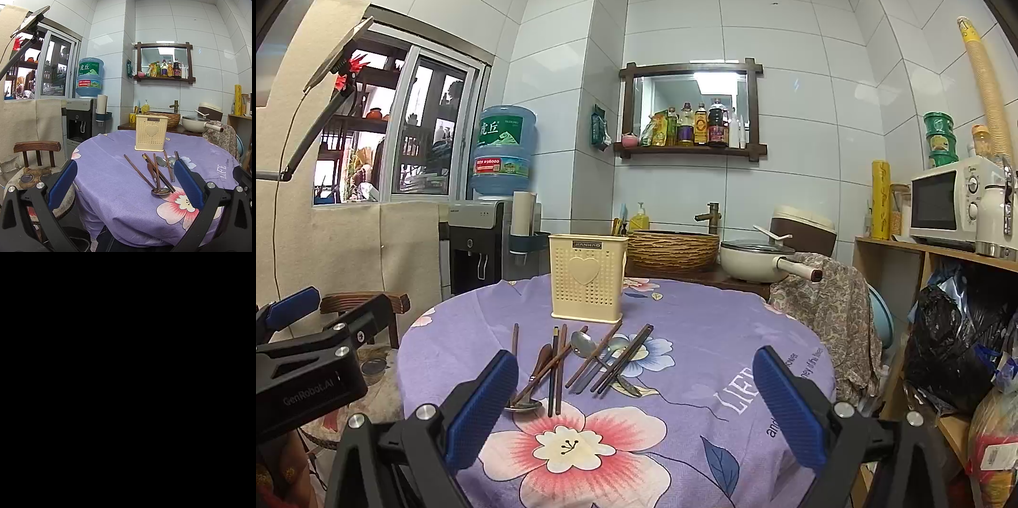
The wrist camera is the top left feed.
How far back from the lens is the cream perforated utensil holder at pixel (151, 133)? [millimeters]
About 510 millimeters from the camera.
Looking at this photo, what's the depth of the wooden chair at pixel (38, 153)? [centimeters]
Close to 47.2 centimeters.
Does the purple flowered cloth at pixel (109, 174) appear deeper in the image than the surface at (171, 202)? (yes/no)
Yes.
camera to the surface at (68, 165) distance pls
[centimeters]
Estimated at 9.1 centimeters.
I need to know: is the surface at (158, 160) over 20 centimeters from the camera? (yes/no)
Yes.
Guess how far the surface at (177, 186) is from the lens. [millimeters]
The surface at (177, 186) sits about 264 millimeters away.
